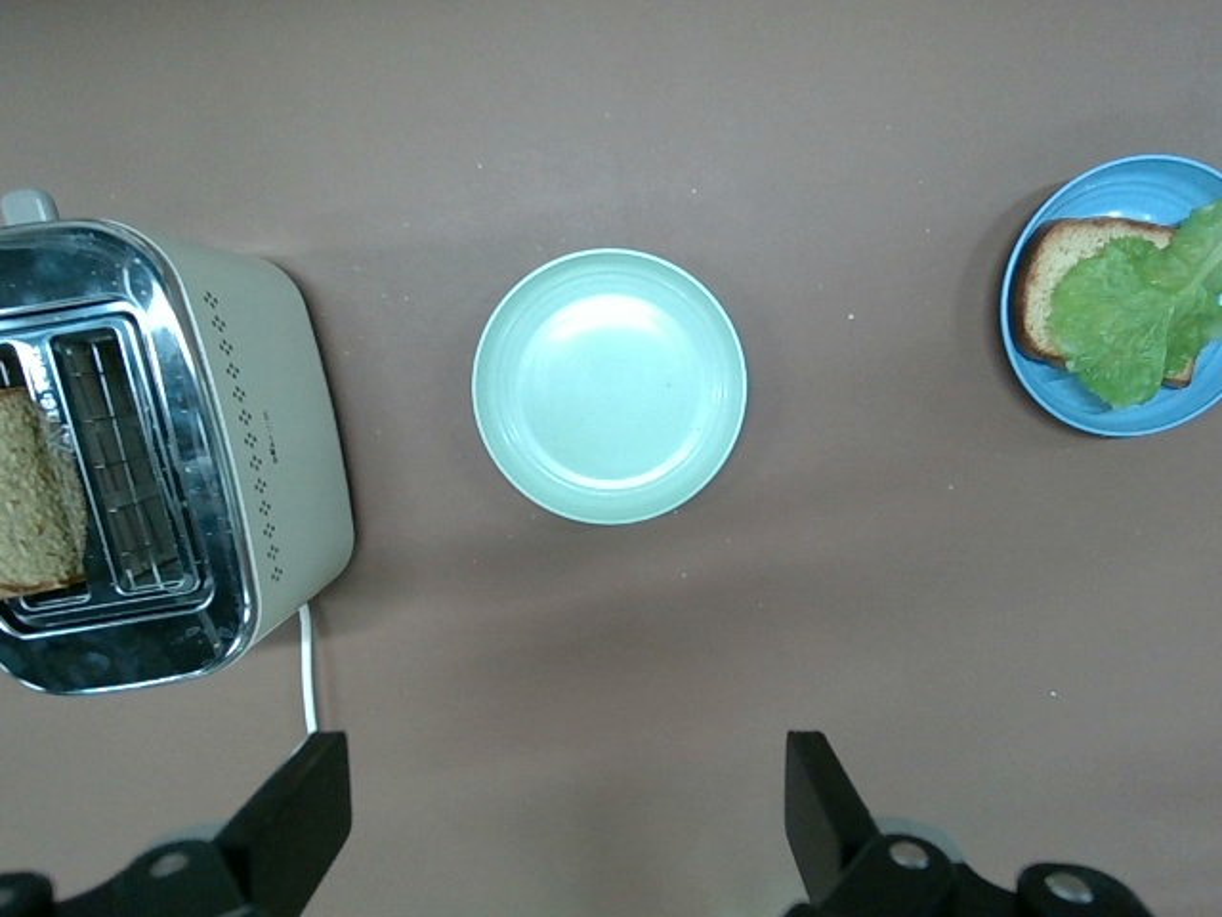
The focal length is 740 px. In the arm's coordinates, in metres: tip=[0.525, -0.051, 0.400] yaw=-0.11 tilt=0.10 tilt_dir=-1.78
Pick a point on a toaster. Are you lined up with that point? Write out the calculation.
Toaster: at (163, 352)
Where the gripper would land: (608, 448)
Error right in the image: about -0.222 m
Error up in the image: about 0.083 m
Image right, in the arm's axes = (cos(yaw), sin(yaw)) = (cos(-0.11), sin(-0.11)) = (0.994, -0.110)
Image up, in the arm's axes = (-sin(yaw), cos(yaw)) = (0.110, 0.994)
Move = error right * image right + error up * image up = -0.222 * (0.994, -0.110) + 0.083 * (0.110, 0.994) = (-0.212, 0.107) m
Target = tip + move = (0.525, -0.051) + (-0.212, 0.107) = (0.313, 0.056) m
Length of the move = sqrt((-0.212)^2 + 0.107^2) = 0.237 m
Lined up (within 0.02 m)? 0.237 >= 0.02, so no
